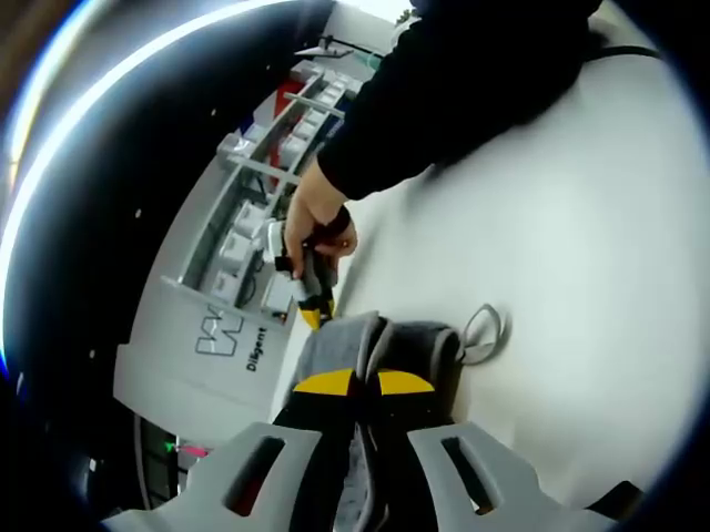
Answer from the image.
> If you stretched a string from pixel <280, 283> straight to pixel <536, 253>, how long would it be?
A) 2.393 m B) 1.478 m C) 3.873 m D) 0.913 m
A)
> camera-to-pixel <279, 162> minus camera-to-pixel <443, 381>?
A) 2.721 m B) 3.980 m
A)
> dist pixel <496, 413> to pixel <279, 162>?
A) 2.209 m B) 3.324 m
B)
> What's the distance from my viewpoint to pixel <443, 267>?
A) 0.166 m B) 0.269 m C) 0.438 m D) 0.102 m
A)
